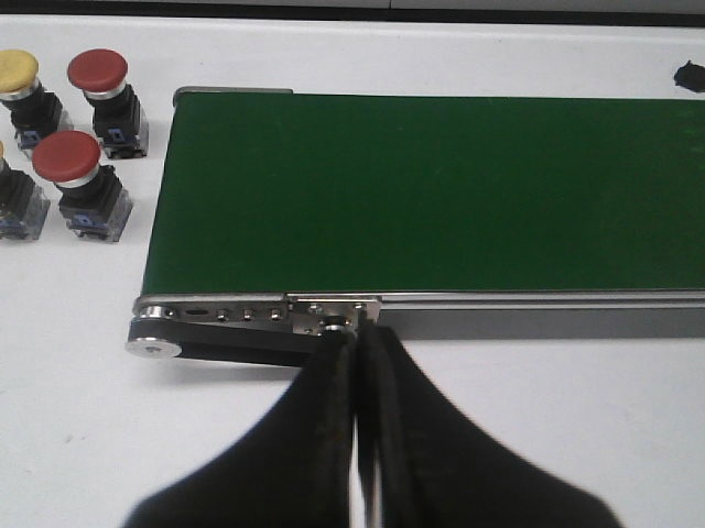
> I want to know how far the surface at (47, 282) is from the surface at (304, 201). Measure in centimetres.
18.6 centimetres
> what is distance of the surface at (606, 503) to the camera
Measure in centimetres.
30.8 centimetres
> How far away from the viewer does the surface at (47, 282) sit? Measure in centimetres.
36.4 centimetres
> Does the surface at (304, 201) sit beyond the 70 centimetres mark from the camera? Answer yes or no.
No
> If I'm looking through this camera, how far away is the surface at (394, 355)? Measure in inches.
4.0 inches
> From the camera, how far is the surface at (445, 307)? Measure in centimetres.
30.7 centimetres
